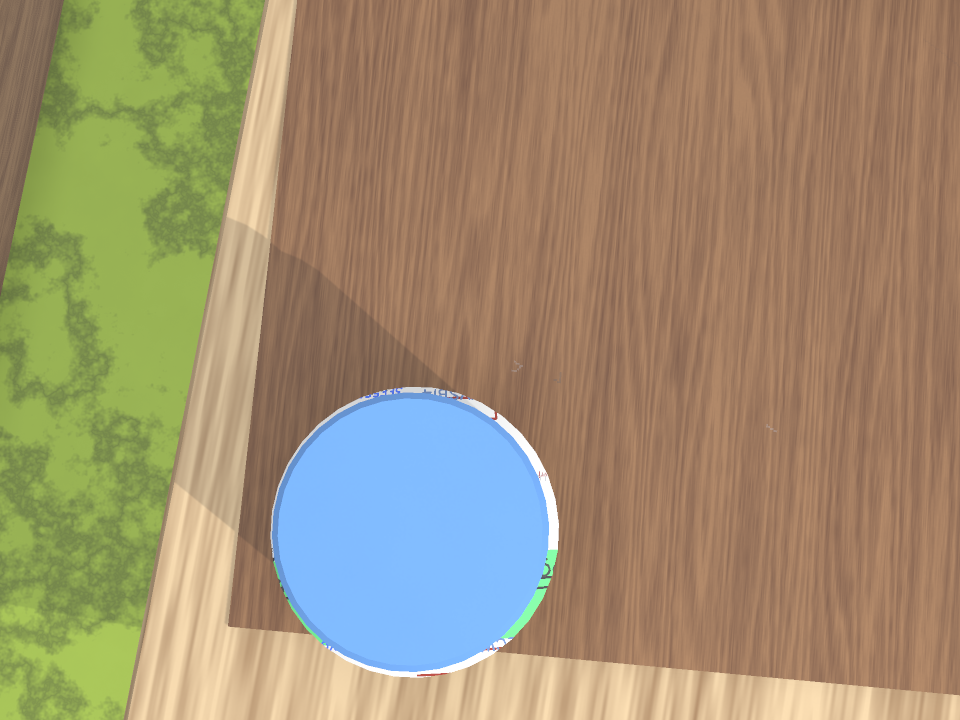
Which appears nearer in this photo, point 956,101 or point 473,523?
point 473,523

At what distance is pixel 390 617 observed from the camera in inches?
15.54

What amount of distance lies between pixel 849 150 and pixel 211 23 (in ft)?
2.565

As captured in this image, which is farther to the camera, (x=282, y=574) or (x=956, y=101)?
(x=956, y=101)

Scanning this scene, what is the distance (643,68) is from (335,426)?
0.199m

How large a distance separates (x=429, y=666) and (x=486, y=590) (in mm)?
27

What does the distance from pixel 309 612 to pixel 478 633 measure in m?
0.049

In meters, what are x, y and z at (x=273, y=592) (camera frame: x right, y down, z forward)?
(-0.074, 0.083, 0.492)

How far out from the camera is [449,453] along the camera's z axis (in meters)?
0.400

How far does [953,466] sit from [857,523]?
4.1 cm

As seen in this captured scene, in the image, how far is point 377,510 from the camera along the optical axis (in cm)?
39.9

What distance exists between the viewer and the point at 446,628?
1.293ft

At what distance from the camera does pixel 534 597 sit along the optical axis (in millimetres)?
412

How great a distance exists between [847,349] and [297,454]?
0.213m

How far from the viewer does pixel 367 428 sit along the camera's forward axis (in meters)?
0.401

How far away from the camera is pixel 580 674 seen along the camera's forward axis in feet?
1.600

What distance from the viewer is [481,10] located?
0.517m

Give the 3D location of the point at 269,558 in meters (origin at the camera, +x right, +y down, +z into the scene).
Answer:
(-0.076, 0.071, 0.493)

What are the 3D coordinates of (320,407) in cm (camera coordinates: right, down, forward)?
(-5.8, 1.7, 49.9)

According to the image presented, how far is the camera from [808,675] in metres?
0.485

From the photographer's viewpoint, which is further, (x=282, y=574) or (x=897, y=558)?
(x=897, y=558)
